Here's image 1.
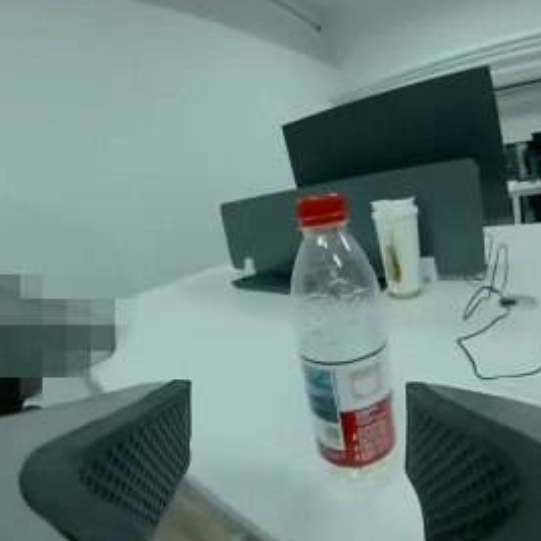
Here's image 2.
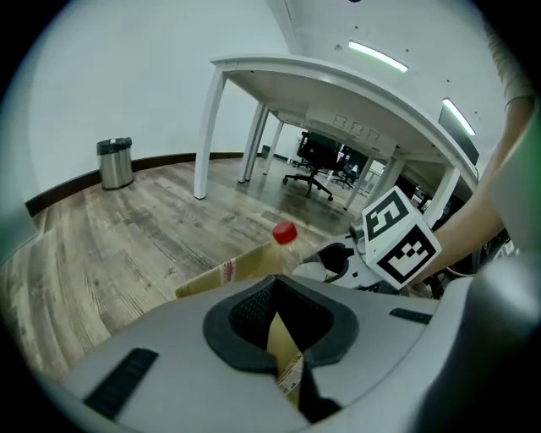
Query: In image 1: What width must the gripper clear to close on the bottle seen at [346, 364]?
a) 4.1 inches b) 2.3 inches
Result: b
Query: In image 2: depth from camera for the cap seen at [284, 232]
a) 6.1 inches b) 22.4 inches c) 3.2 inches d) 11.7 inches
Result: a
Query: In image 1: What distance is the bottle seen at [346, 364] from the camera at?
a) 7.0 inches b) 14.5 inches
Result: a
